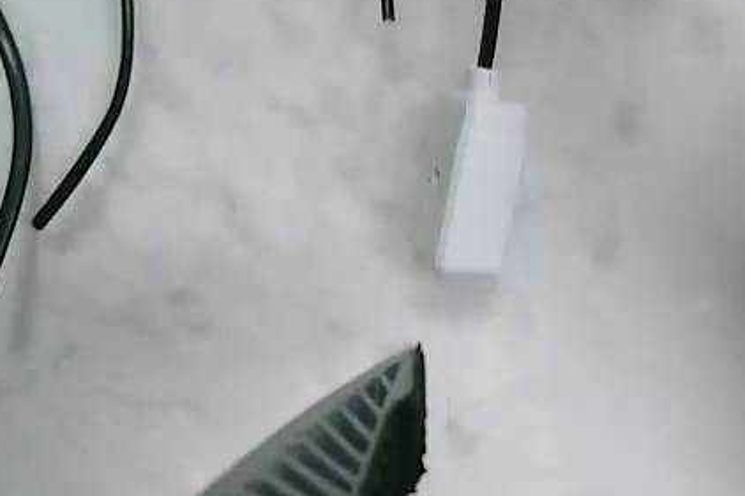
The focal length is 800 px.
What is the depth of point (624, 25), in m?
0.226
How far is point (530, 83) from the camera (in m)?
0.231
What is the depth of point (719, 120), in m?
0.230
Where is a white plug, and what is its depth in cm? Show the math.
Pixel: (486, 175)
Opposite edges: (464, 275), (503, 101)
Apparent span = √((503 − 464)² + (275 − 101)²) = 178 px
Real span ≈ 5.4 cm
Distance = focal length × real span / apparent span = 800 × 5.4 / 178 = 24.3 cm
